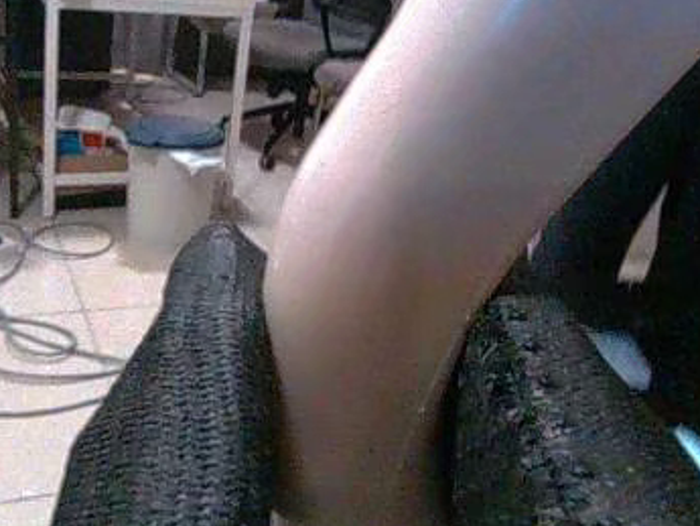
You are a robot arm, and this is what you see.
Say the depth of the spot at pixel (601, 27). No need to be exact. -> approx. 3 inches
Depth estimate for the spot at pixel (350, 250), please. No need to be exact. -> approx. 3 inches
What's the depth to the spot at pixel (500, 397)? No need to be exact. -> approx. 3 inches
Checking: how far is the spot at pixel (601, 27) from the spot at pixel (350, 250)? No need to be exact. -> approx. 1 inch
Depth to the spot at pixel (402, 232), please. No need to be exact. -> approx. 3 inches
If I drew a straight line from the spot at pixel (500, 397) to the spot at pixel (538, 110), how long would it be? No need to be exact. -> approx. 1 inch
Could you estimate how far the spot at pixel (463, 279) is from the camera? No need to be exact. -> approx. 3 inches
